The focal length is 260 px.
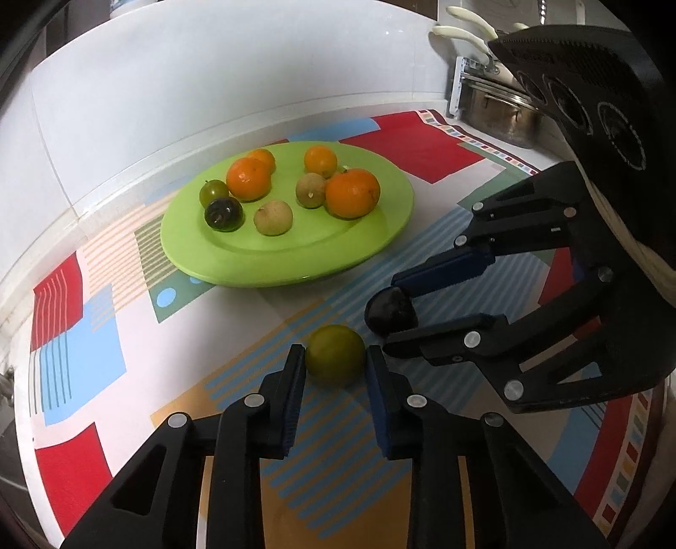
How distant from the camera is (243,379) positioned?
12.3 cm

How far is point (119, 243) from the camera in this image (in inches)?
7.57

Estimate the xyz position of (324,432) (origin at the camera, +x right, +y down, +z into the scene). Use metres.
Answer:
(-0.005, 0.067, 0.106)

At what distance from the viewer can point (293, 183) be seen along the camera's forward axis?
0.766ft

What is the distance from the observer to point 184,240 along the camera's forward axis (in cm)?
16.9

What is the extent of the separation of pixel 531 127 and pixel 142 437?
2.379 ft

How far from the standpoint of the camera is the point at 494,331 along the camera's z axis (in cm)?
8.2

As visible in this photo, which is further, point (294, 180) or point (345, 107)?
point (345, 107)

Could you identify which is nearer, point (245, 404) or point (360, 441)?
point (245, 404)

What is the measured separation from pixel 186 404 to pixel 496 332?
0.149m

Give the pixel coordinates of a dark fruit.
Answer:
(391, 311)

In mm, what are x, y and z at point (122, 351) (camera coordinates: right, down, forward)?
(-144, 44, 127)

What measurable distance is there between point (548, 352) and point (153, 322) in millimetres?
264

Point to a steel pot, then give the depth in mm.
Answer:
(503, 114), 359 mm

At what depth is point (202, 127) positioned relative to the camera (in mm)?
226

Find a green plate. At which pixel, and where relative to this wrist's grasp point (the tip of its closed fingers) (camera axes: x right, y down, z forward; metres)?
(380, 237), offset (0.030, -0.066, 0.032)

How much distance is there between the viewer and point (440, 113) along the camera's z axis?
1.498 feet

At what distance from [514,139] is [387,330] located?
1.829 ft

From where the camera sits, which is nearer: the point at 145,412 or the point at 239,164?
the point at 145,412

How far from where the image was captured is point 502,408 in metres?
0.106
